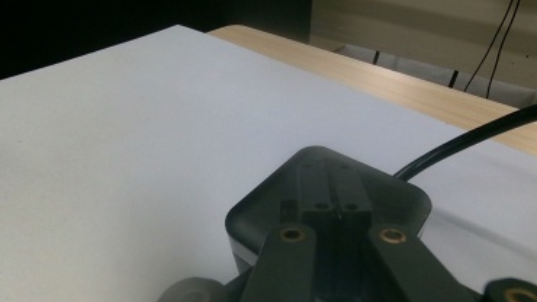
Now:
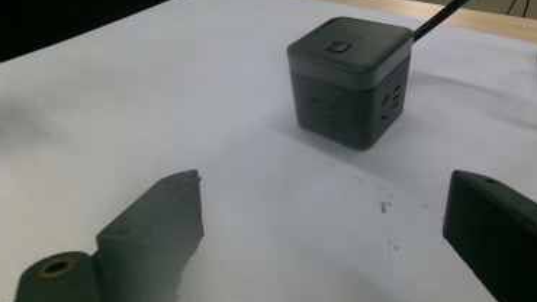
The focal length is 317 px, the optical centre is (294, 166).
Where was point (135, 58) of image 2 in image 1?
[44, 136]
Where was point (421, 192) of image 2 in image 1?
out of view
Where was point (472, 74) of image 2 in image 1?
[489, 213]
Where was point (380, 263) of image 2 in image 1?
out of view
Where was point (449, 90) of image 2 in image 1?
[462, 242]
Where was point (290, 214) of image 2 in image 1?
out of view
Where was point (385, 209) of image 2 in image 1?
out of view
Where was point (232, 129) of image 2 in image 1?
[147, 297]
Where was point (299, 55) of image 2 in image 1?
[245, 238]
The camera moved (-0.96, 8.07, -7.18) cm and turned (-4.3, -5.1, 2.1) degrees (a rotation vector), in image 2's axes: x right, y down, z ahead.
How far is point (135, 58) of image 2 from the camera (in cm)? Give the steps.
In image 1: (44, 136)
Lens distortion: small
Without the rotation = (44, 136) rotated by (4.3, 5.1, -2.1) degrees = (84, 123)
Parallax in y = 123 - 58 = 65 px
Pixels from centre = 123 - 166 = -43 px
Depth = (focal length · move down - pixels from centre · move ahead) / parallax = (317 · 8.07 - (-43) · (-7.18)) / 65 = (2558.19 - 308.74) / 65 = 2249.45 / 65 = 34.6 cm
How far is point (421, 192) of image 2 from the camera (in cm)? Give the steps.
In image 1: out of view, so can't triangulate
Depth by eye ≈ 17.2 cm
